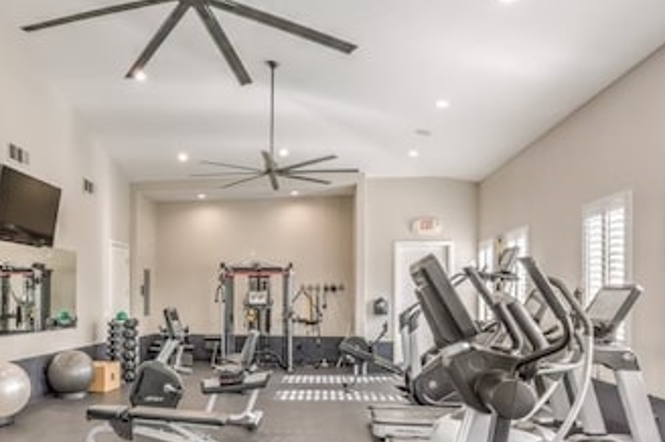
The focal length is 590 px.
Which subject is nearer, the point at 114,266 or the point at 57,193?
the point at 57,193

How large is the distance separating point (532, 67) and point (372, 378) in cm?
551

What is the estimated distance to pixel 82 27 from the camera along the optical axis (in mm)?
5954

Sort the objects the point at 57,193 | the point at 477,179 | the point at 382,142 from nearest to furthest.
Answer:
the point at 57,193 < the point at 382,142 < the point at 477,179

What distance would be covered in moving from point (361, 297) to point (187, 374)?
3351 mm

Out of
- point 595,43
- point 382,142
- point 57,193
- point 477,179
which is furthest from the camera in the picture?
point 477,179

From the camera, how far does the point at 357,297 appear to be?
10.7m

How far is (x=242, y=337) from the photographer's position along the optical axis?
11.6 m

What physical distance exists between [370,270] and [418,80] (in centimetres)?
484

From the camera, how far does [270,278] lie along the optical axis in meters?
11.6

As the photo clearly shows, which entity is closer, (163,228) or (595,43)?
(595,43)

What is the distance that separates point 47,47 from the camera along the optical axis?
6429 millimetres

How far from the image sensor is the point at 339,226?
12085 mm

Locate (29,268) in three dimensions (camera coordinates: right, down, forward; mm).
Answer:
(-3633, 554, 6525)

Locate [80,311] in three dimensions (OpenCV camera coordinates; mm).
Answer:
(-3539, 1256, 7717)

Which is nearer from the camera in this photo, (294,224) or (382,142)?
(382,142)

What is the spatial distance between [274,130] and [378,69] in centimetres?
254

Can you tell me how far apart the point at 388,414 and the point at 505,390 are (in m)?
4.17

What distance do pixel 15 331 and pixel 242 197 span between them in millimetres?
6397

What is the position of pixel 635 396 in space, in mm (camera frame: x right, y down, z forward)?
(1871, 1140, 4145)

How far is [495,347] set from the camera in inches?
98.4

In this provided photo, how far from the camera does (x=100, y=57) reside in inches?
258

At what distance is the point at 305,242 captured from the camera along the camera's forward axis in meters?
12.0
